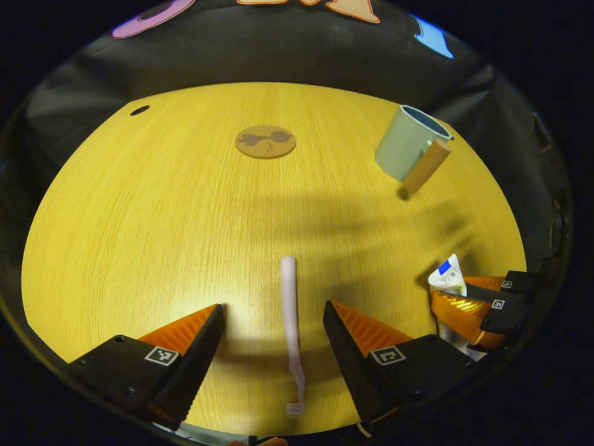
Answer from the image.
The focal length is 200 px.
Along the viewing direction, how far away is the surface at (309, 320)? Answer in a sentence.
From the lens, the surface at (309, 320) is about 14.5 cm away.

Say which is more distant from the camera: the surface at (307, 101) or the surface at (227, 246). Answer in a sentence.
Depth comparison of the surface at (307, 101) and the surface at (227, 246): the farther is the surface at (307, 101).

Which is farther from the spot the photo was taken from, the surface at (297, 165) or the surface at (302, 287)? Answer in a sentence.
As for the surface at (297, 165) and the surface at (302, 287), the farther away is the surface at (297, 165).

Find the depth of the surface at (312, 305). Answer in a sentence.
From where the picture was taken, the surface at (312, 305) is about 15.2 cm away.

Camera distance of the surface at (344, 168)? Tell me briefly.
The depth of the surface at (344, 168) is 24.2 cm.

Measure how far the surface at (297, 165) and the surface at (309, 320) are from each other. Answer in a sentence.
The surface at (297, 165) and the surface at (309, 320) sit about 18.8 cm from each other.

